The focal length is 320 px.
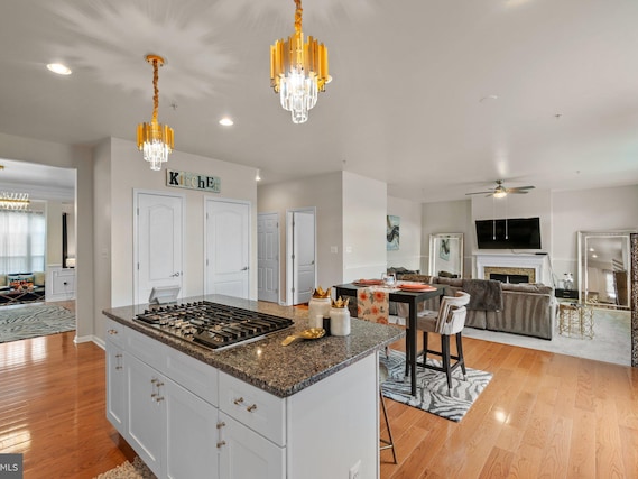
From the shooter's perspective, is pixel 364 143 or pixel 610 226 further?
pixel 610 226

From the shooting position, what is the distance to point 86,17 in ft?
5.92

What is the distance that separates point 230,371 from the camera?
1232 millimetres

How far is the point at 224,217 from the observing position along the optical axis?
5.08 meters

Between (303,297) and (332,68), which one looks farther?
(303,297)

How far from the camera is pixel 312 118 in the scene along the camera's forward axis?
11.2 ft

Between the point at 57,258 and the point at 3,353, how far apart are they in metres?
4.57

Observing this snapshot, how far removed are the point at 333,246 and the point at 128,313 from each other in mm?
4201

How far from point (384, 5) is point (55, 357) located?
4923 millimetres

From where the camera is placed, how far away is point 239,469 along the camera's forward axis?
4.01 ft

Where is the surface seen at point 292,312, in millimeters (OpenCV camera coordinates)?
(-190, 503, 2169)

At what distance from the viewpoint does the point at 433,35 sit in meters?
2.07

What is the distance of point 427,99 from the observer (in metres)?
3.00

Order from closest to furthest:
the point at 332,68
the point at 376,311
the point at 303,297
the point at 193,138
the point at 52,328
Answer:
the point at 332,68 < the point at 376,311 < the point at 193,138 < the point at 52,328 < the point at 303,297

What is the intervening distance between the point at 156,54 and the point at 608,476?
3995 mm

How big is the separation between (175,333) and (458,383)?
2.81 metres

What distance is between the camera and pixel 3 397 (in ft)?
9.02

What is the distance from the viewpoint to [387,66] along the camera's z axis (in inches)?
95.7

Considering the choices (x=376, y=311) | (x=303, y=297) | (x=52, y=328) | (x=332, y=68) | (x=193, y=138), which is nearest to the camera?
(x=332, y=68)

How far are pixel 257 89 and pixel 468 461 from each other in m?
3.21

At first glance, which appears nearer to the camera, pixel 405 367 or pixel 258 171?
pixel 405 367

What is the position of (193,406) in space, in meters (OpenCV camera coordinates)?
(-0.58, 0.77, 1.43)

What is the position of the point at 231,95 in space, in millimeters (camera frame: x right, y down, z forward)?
(-804, -1309, 2845)
